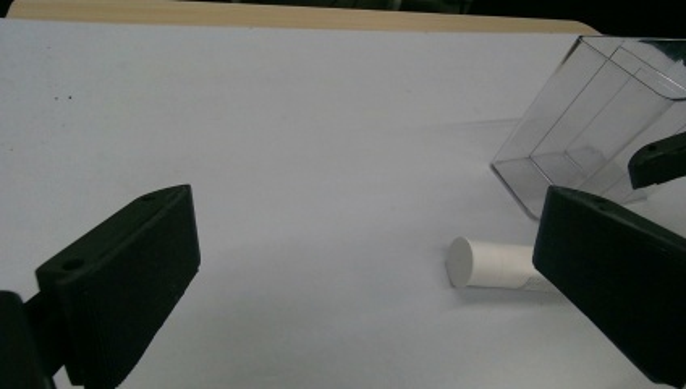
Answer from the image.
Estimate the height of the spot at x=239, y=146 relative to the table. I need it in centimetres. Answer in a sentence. Measured up from the table, the spot at x=239, y=146 is at 0.0 centimeters.
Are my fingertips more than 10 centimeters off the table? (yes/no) no
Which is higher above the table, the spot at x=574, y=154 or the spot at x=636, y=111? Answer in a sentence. The one that's higher is the spot at x=636, y=111.
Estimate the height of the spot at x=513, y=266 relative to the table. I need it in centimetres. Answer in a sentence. Measured up from the table, the spot at x=513, y=266 is at 2.1 centimeters.
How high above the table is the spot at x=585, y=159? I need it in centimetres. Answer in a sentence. Measured up from the table, the spot at x=585, y=159 is at 5.5 centimeters.
